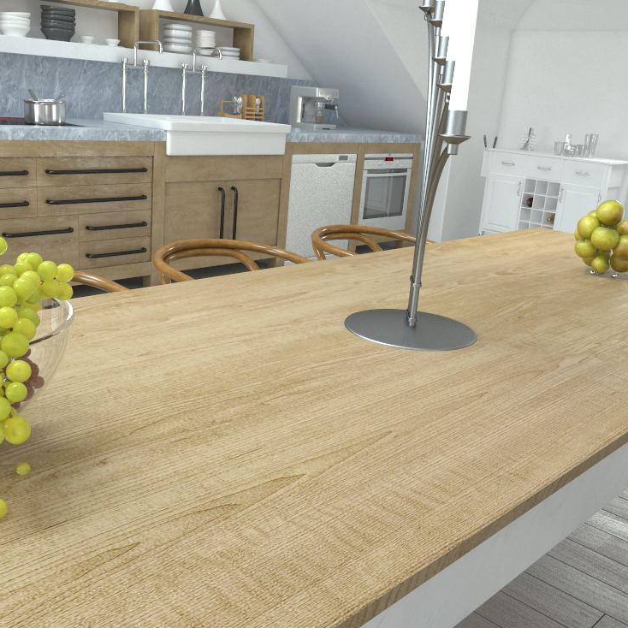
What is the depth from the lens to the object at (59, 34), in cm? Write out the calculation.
Edges: (40, 29), (74, 33)
Real size parallel to the image plane ≈ 21.3 cm
Size in the image = √((74 − 40)² + (33 − 29)²) = 34 px
Focal length ≈ 760 px
Distance = focal length × real size ÷ size in the image = 760 × 21.3 ÷ 34 = 476.1 cm
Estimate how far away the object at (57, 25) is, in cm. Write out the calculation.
Edges: (41, 20), (75, 27)
Real size parallel to the image plane ≈ 21.4 cm
Size in the image = √((75 − 41)² + (27 − 20)²) = 35 px
Distance = focal length × real size ÷ size in the image = 760 × 21.4 ÷ 35 = 464.7 cm
